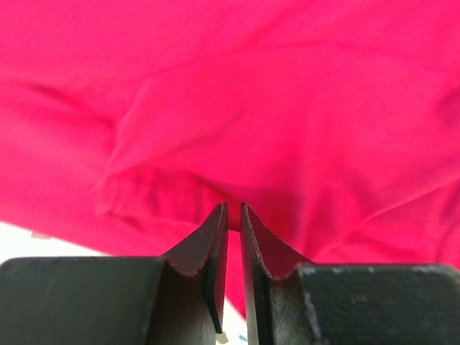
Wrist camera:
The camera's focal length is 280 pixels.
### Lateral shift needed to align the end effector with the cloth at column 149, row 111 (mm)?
Left 45 mm

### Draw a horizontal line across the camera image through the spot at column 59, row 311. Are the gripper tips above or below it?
Above

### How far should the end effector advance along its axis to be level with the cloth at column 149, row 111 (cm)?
4.2 cm

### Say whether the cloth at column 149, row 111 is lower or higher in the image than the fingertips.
Higher

